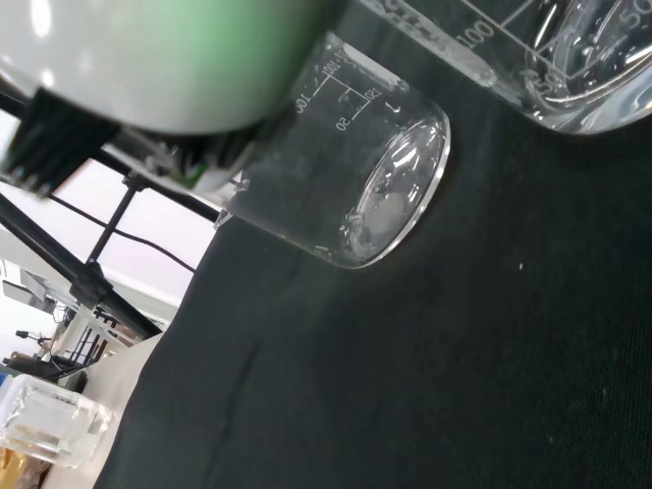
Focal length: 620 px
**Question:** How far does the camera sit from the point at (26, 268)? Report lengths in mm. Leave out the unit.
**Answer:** 2096

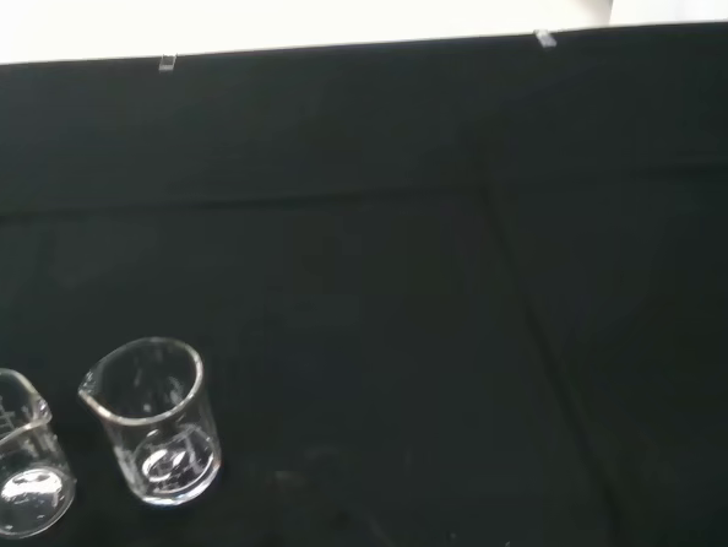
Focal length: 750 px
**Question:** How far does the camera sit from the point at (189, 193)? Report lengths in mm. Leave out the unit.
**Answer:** 751

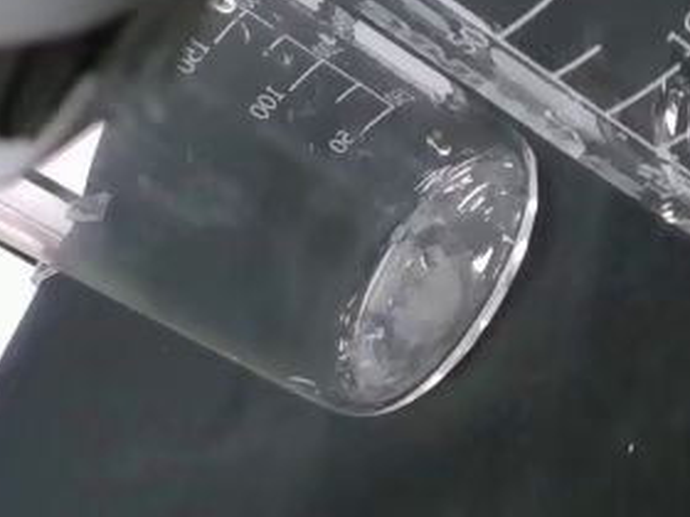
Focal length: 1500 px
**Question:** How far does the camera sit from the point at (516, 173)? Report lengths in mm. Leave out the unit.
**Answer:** 265

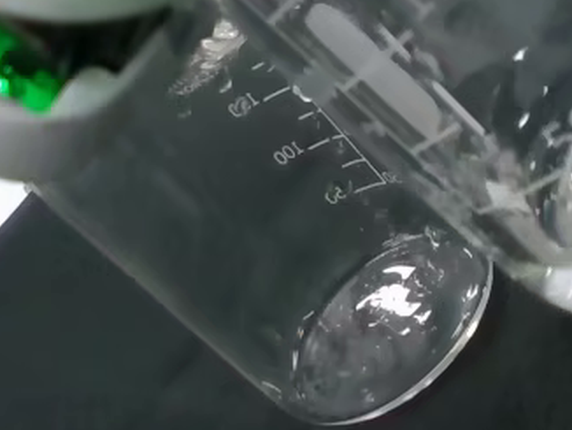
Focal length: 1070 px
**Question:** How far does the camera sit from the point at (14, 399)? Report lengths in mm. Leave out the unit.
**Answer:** 360

